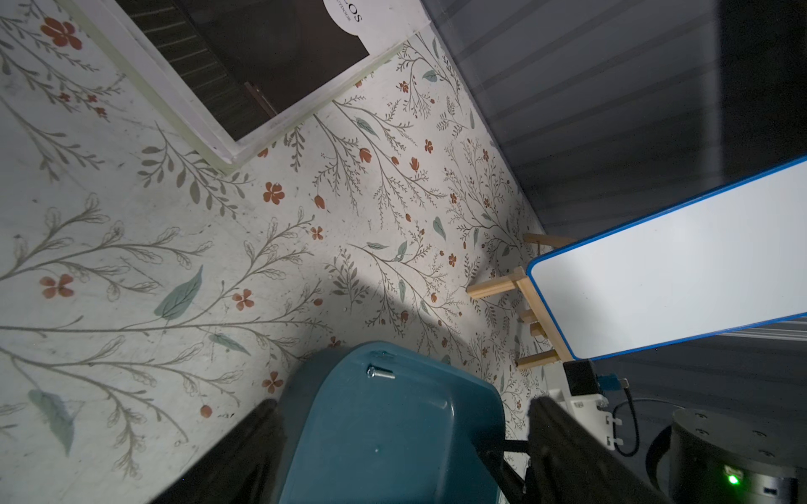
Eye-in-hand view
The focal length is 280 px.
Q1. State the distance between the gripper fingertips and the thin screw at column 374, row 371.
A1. 0.179 meters.

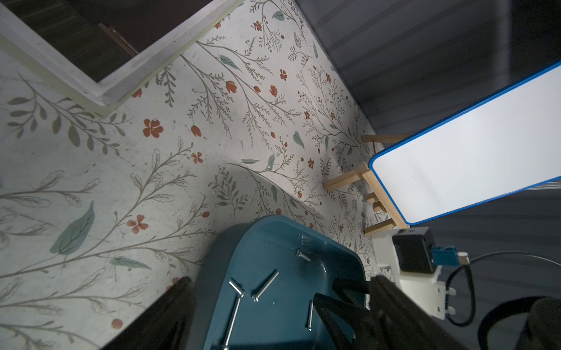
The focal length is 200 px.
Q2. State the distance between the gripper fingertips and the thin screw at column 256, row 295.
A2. 0.155 meters.

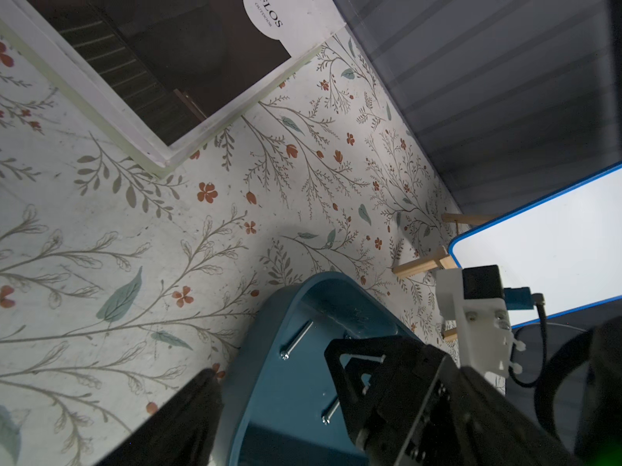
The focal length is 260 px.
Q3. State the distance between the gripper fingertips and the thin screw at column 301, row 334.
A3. 0.166 meters.

